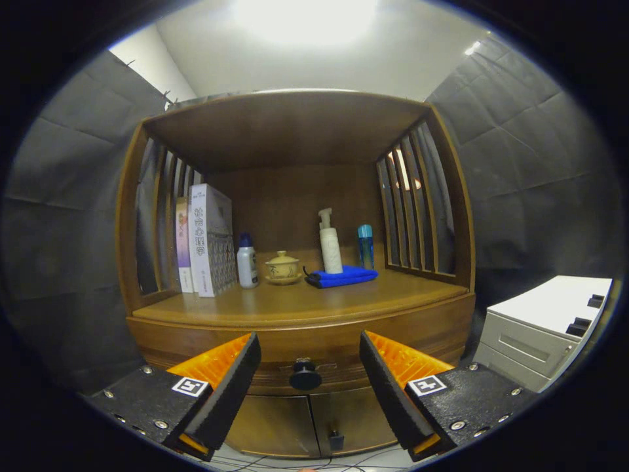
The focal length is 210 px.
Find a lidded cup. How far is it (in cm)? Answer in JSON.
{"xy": [282, 267], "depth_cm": 46.2}
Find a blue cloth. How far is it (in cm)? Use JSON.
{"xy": [343, 276], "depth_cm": 42.8}
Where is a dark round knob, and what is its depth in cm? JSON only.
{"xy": [306, 375], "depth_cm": 19.0}
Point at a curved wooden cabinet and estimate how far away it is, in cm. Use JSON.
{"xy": [460, 196], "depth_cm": 26.7}
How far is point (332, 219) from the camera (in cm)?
60.4
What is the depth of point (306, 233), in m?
0.60
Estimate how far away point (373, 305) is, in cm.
27.8
